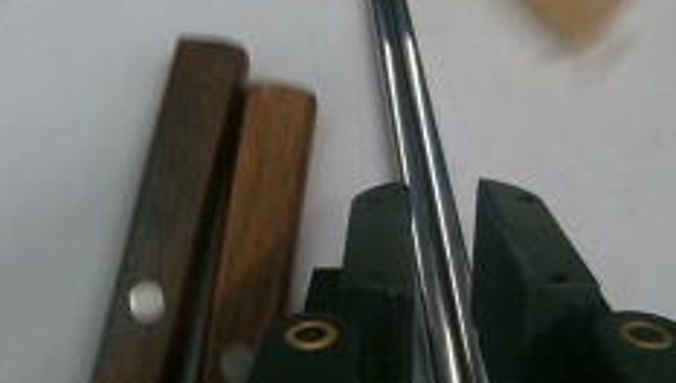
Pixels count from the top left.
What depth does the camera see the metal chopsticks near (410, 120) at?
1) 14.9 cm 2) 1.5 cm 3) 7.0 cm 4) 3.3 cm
1
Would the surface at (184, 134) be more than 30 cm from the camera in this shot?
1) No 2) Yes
1
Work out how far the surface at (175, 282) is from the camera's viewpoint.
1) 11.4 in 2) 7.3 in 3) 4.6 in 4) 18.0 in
3
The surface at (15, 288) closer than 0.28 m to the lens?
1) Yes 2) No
1
